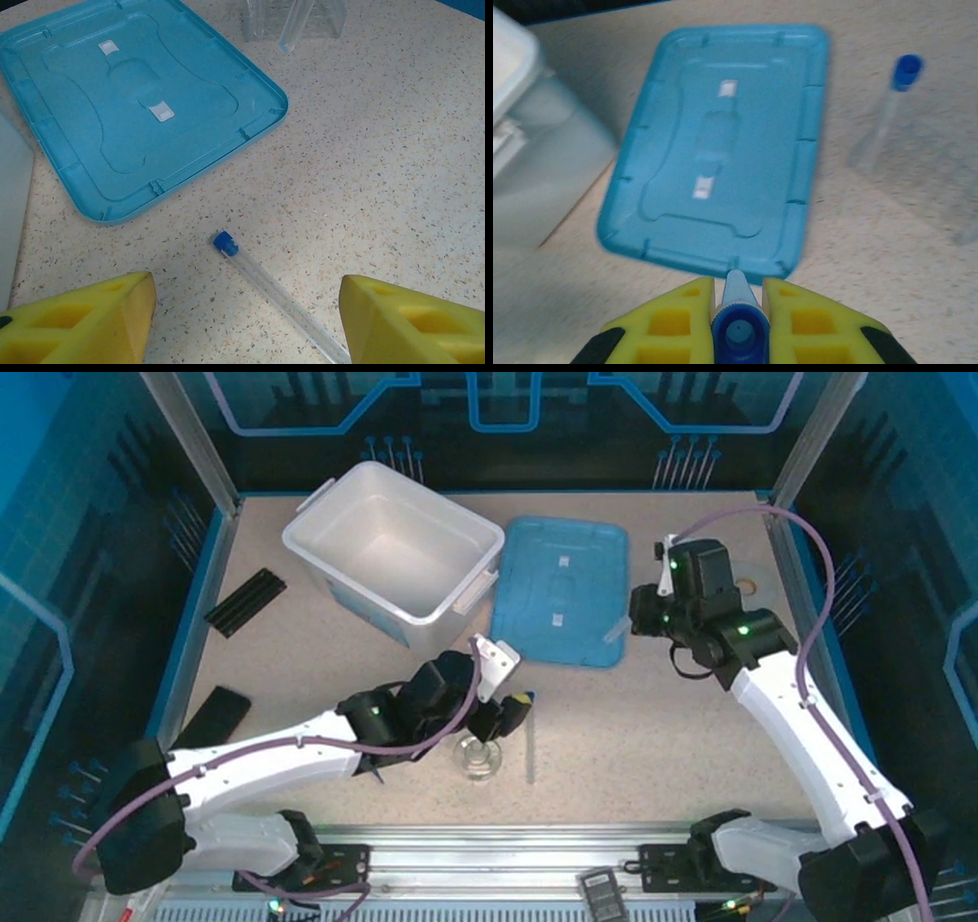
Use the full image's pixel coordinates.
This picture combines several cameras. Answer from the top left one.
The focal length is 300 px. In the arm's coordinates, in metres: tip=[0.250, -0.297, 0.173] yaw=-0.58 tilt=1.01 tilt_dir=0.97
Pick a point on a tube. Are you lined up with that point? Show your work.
Tube: at (276, 297)
Where the gripper would land if lowered vertically: (239, 330)
Offset right in the image: about 0.030 m
Offset up in the image: about 0.024 m
Image right, in the arm's axes = (cos(yaw), sin(yaw)) = (cos(-0.58), sin(-0.58)) = (0.836, -0.548)
Image up, in the arm's axes = (-sin(yaw), cos(yaw)) = (0.548, 0.836)
Move = offset right * image right + offset up * image up = 0.030 * (0.836, -0.548) + 0.024 * (0.548, 0.836) = (0.038, 0.004) m
Goal = tip + move = (0.250, -0.297) + (0.038, 0.004) = (0.288, -0.293) m
Distance to move = sqrt(0.038^2 + 0.004^2) = 0.038 m
Lined up (within 0.02 m)? 0.038 >= 0.02, so no
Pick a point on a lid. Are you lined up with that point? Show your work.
Lid: at (136, 114)
Where the gripper would land if lowered vertically: (239, 330)
Offset right in the image: about -0.119 m
Offset up in the image: about 0.215 m
Image right, in the arm's axes = (cos(yaw), sin(yaw)) = (cos(-0.58), sin(-0.58)) = (0.836, -0.548)
Image up, in the arm's axes = (-sin(yaw), cos(yaw)) = (0.548, 0.836)
Move = offset right * image right + offset up * image up = -0.119 * (0.836, -0.548) + 0.215 * (0.548, 0.836) = (0.018, 0.245) m
Goal = tip + move = (0.250, -0.297) + (0.018, 0.245) = (0.268, -0.052) m
Distance to move = sqrt(0.018^2 + 0.245^2) = 0.246 m
Lined up (within 0.02 m)? 0.246 >= 0.02, so no
